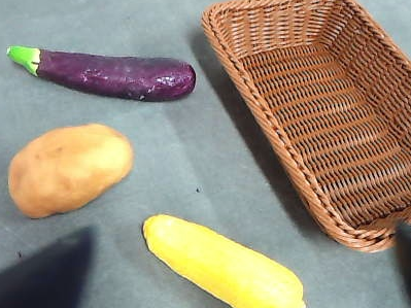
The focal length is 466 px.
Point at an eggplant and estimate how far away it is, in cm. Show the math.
Pixel: (111, 74)
Endpoints: (26, 69), (195, 83)
Span in pixels = sqrt((195 - 26)^2 + (83 - 69)^2) = 170 px
Physical span: about 15.6 cm
Depth = focal length * physical span / span in pixels = 466 * 15.6 / 170 = 42.8 cm
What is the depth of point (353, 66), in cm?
53.8
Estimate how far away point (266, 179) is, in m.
0.441
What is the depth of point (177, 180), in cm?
41.9
